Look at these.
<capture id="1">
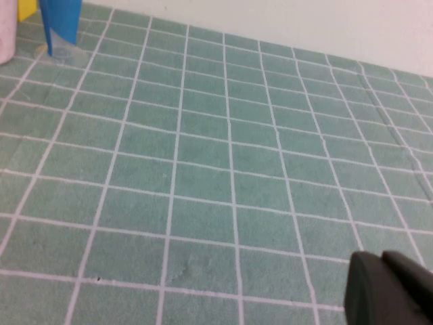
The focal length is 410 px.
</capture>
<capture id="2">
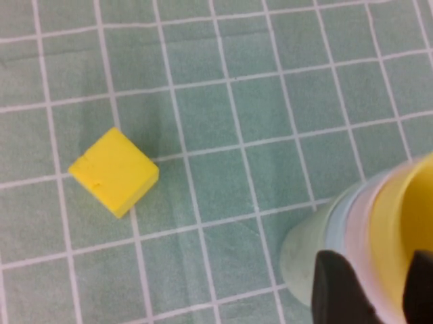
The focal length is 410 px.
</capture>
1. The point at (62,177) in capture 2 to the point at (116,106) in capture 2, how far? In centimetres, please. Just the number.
6.1
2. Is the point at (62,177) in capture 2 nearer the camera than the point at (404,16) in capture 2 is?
yes
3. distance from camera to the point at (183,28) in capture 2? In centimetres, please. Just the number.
30.8
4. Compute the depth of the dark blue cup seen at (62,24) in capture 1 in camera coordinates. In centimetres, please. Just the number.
39.7
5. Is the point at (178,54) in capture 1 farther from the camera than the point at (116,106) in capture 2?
yes
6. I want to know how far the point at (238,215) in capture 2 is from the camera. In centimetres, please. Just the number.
28.5
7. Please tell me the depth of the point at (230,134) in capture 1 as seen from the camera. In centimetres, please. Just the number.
39.5
